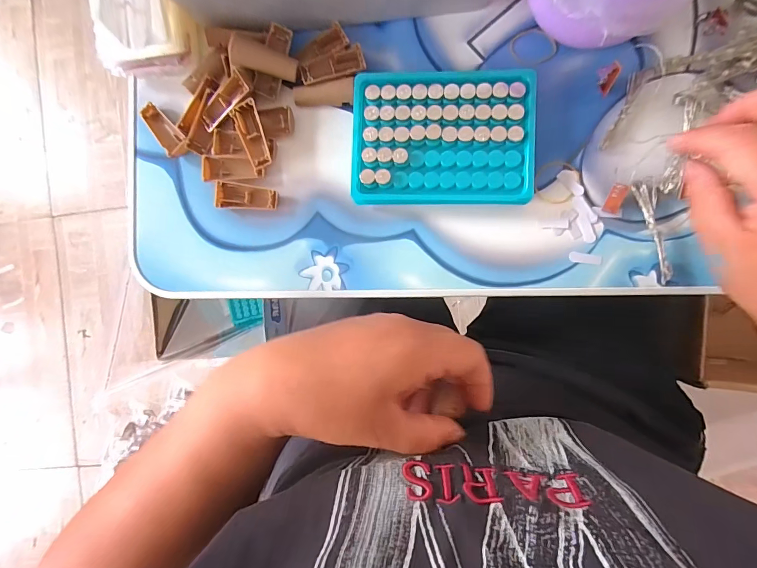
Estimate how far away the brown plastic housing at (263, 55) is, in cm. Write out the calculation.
Edge pixels: (227, 47), (297, 72)
Real span ≈ 5.7 cm
Span in the image = sqrt((297 - 227)^2 + (72 - 47)^2) = 74 px
Focal length ≈ 370 px
Distance = focal length * real span / span in the image = 370 * 5.7 / 74 = 28.5 cm
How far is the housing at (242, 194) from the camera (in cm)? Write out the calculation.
Edge pixels: (214, 195), (278, 198)
Real span ≈ 5.1 cm
Span in the image = sqrt((278 - 214)^2 + (198 - 195)^2) = 64 px
Distance = focal length * real span / span in the image = 370 * 5.1 / 64 = 29.5 cm
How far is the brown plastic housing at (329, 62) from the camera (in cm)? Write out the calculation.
Edge pixels: (300, 79), (363, 55)
Real span ≈ 5.3 cm
Span in the image = sqrt((363 - 300)^2 + (79 - 55)^2) = 67 px
Distance = focal length * real span / span in the image = 370 * 5.3 / 67 = 29.3 cm
